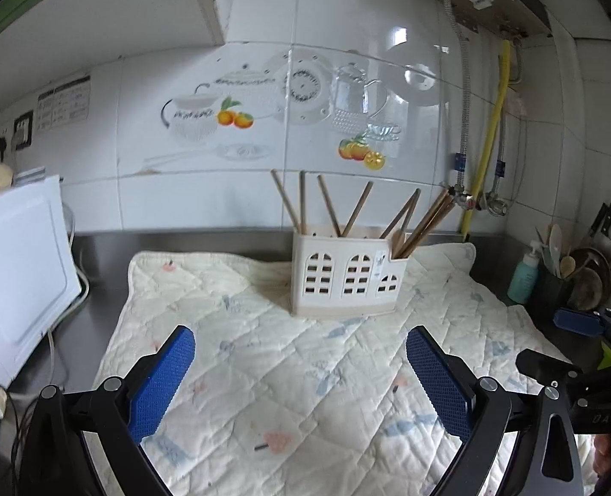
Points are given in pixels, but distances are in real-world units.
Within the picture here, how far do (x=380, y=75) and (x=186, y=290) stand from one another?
564mm

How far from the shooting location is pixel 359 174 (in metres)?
0.498

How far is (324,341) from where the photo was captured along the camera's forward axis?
373 mm

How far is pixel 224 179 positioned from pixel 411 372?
44.1 centimetres

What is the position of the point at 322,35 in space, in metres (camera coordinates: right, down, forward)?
(0.034, -0.404, 0.378)

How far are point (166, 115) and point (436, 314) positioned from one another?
2.045 ft

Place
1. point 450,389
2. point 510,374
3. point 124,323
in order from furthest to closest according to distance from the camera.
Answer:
point 124,323 > point 510,374 > point 450,389

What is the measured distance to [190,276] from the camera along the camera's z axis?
462mm

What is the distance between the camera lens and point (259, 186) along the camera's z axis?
47.2 centimetres

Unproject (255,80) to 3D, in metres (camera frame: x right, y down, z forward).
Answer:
(-0.088, -0.300, 0.395)

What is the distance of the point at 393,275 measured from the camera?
427 millimetres

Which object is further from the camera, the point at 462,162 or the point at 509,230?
the point at 509,230

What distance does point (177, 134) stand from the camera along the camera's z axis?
15.87 inches

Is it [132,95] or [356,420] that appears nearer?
[356,420]

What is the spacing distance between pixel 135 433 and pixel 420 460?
0.894 ft

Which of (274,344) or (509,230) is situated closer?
(274,344)

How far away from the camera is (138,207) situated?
1.426ft

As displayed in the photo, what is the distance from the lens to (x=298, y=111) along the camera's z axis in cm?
43.2

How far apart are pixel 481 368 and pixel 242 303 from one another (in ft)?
1.364

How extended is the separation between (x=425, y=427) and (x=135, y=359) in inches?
14.99

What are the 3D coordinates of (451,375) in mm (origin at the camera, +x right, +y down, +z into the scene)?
(49, 42, 71)

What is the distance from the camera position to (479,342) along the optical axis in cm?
36.3

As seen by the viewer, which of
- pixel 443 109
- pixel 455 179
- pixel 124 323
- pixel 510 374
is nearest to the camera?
pixel 510 374
